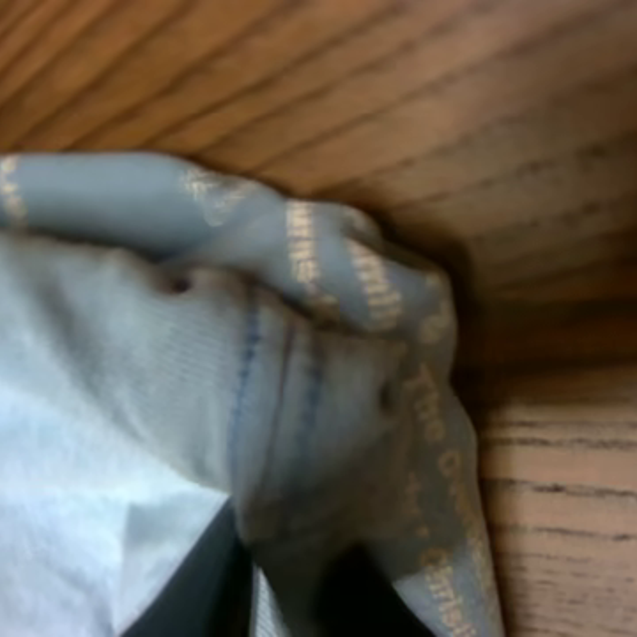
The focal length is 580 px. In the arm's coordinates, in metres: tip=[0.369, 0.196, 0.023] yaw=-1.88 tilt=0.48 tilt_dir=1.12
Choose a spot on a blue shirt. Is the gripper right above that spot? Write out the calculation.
Blue shirt: at (20, 390)
Going straight down, the gripper lands at: (346, 435)
Offset right in the image: about -0.055 m
Offset up in the image: about 0.013 m
Image right, in the arm's axes = (cos(yaw), sin(yaw)) = (cos(-1.88), sin(-1.88)) = (-0.304, -0.953)
Image up, in the arm's axes = (-sin(yaw), cos(yaw)) = (0.953, -0.304)
Move = offset right * image right + offset up * image up = -0.055 * (-0.304, -0.953) + 0.013 * (0.953, -0.304) = (0.029, 0.048) m
New position = tip + move = (0.369, 0.196) + (0.029, 0.048) = (0.398, 0.244) m
Length of the move = sqrt(0.029^2 + 0.048^2) = 0.056 m
Lined up (within 0.02 m)? 0.056 >= 0.02, so no
